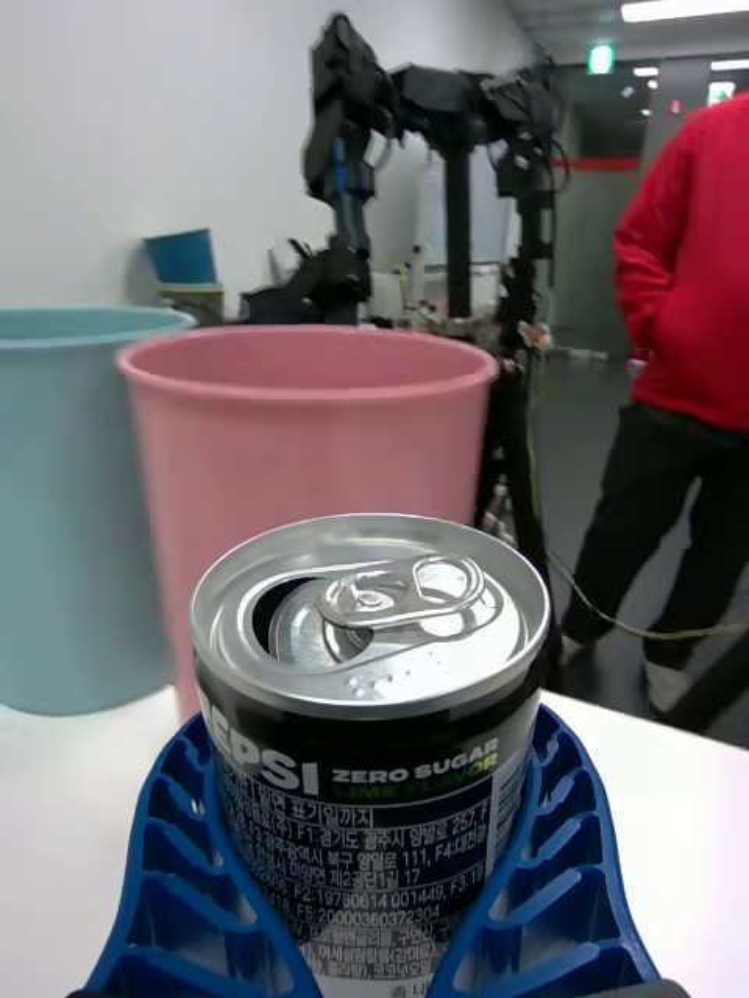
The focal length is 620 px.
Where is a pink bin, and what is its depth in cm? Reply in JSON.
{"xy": [222, 442], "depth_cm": 21.2}
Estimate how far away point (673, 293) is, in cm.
126.5
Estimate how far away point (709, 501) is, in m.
1.39
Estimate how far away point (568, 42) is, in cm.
521.9
